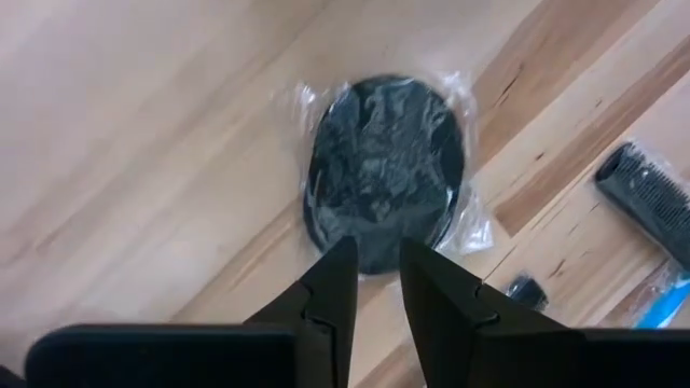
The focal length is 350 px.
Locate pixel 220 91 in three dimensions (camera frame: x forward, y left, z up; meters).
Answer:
(0.154, 0.056, 0.047)

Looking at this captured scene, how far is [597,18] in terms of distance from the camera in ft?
0.593

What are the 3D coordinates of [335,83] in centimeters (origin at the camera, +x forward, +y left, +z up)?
(16.3, 0.5, 5.3)

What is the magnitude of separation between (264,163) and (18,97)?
101 mm

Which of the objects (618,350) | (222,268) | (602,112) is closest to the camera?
(618,350)

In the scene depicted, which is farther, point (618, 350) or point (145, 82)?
point (145, 82)

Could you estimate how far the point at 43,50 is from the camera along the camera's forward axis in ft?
0.458

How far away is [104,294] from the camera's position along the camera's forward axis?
0.528ft

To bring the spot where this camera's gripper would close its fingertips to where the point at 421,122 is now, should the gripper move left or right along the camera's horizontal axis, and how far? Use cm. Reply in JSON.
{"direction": "right", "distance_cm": 2.4}

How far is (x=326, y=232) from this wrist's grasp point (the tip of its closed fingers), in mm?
60

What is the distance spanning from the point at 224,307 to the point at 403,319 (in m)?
0.094

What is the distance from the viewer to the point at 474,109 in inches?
6.97

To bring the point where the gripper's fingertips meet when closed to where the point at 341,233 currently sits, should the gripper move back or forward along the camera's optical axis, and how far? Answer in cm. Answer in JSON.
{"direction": "forward", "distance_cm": 5.8}

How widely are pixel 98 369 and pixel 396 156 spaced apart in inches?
5.55

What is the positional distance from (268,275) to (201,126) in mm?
77

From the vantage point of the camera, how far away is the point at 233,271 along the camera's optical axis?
0.170 metres

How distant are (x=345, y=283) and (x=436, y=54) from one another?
136mm

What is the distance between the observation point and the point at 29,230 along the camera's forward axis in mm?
150

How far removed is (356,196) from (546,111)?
0.373 ft

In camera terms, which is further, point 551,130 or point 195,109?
point 551,130

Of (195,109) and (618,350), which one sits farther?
(195,109)

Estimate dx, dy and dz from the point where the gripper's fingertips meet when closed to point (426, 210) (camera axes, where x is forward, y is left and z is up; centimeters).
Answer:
(6.2, -2.9, 1.2)

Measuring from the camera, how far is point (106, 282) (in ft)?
0.525

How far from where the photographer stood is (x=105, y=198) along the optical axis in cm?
15.4

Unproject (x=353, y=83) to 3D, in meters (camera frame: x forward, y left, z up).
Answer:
(0.164, -0.003, 0.053)

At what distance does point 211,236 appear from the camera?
0.165 meters

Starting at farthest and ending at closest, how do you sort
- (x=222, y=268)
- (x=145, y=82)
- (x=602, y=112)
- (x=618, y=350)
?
(x=602, y=112) → (x=222, y=268) → (x=145, y=82) → (x=618, y=350)
